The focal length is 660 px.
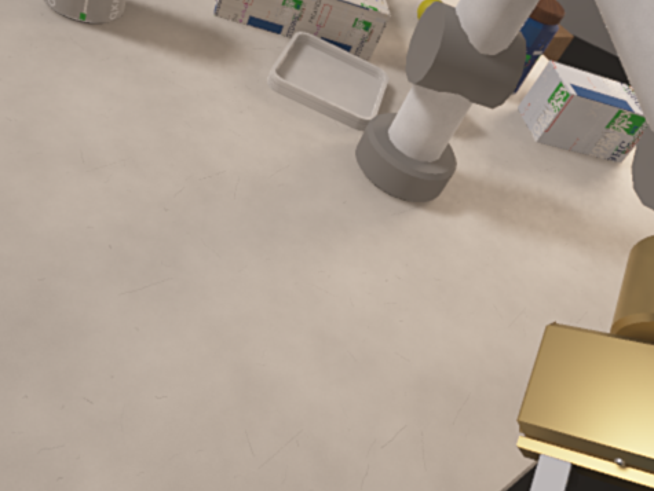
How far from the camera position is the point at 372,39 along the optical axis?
0.690 metres

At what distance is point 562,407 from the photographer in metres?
0.322

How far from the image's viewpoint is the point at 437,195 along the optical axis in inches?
22.64

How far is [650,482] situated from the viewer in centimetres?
29.3

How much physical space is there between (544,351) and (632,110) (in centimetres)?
48.5

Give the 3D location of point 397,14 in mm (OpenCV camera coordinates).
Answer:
(91, -301, 824)

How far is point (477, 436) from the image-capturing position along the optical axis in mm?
428

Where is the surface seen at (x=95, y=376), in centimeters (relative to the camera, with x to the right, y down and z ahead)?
(-12.0, 6.7, 36.9)

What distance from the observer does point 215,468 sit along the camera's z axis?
1.177ft

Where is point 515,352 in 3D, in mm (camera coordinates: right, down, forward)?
(142, 80, 490)

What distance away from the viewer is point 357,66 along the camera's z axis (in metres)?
0.682

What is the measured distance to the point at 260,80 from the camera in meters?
0.609

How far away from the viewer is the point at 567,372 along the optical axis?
1.085ft
